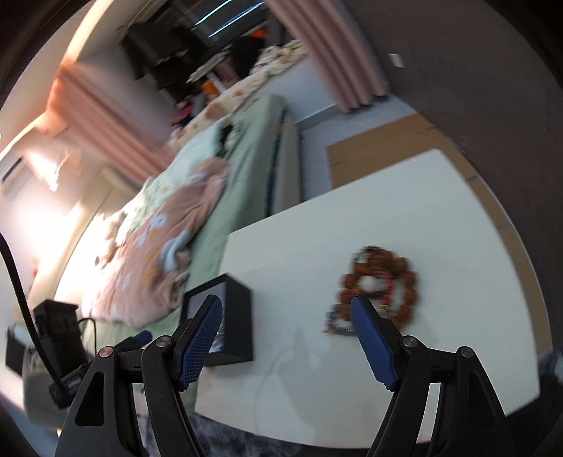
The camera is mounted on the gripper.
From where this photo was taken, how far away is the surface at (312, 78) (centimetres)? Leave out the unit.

128.0

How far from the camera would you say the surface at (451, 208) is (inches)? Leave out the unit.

8.1

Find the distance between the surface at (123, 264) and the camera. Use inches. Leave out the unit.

35.7

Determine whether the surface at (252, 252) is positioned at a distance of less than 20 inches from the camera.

Yes.

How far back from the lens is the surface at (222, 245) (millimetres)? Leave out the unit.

469

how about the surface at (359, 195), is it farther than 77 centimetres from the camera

No.

